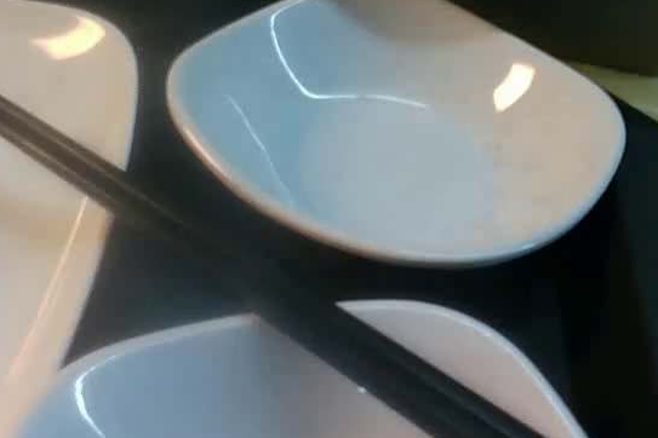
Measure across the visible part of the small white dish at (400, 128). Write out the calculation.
Real size ≈ 12.6 cm
Edge pixels: (209, 35), (578, 219)
Apparent size = √((578 - 209)² + (219 - 35)²) = 412 px
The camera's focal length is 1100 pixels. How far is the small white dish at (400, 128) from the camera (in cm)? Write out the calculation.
Distance from the camera = focal length × real size / apparent size = 1100 × 12.6 / 412 = 33.6 cm
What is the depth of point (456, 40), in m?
0.375
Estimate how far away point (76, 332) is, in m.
0.259
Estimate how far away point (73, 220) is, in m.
0.291
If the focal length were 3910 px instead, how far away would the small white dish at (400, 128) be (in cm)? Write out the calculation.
Distance from the camera = focal length × real size / apparent size = 3910 × 12.6 / 412 = 119.6 cm
